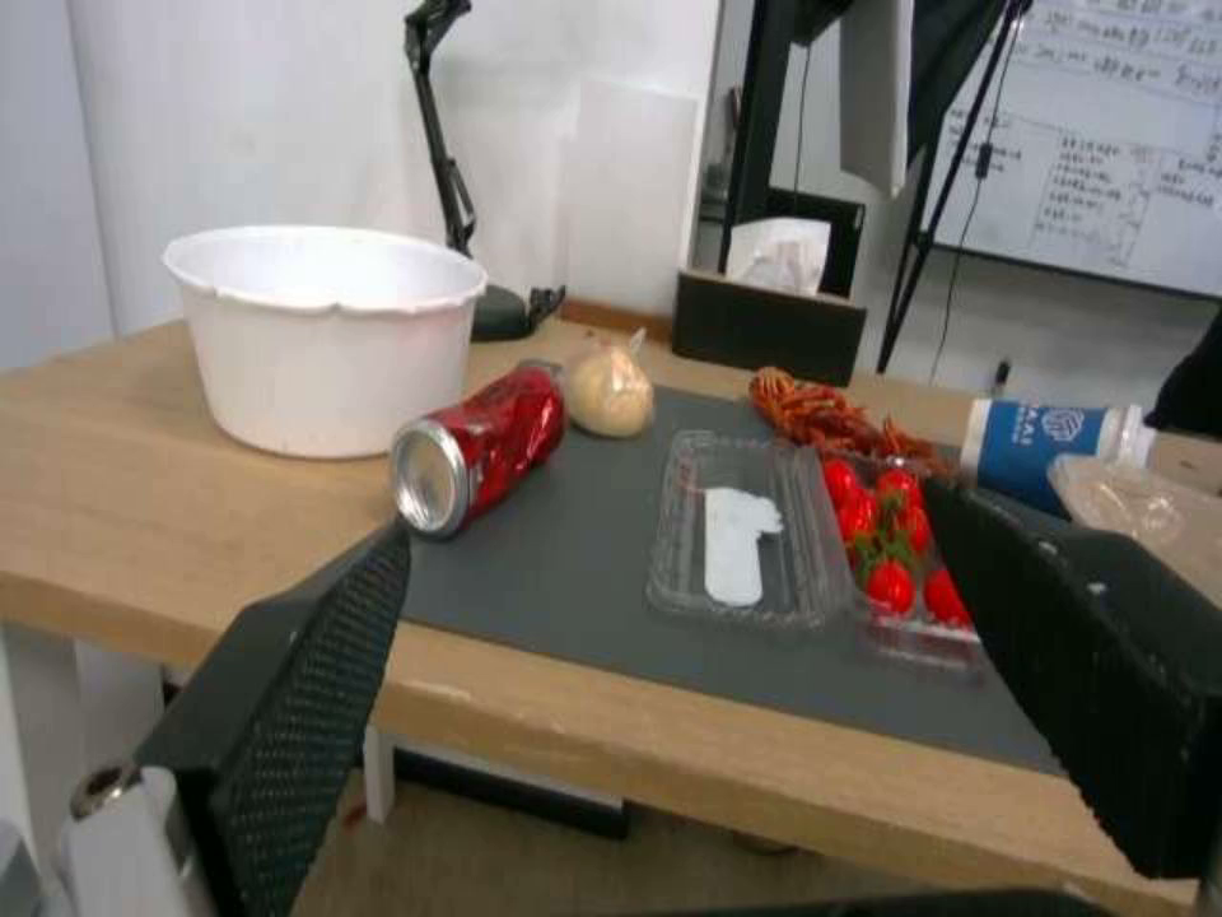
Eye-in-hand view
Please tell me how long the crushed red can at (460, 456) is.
13.4 centimetres
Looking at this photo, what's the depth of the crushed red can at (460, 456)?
35.9 centimetres
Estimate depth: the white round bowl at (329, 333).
39.8 centimetres
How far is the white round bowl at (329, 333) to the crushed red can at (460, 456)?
11.8 centimetres
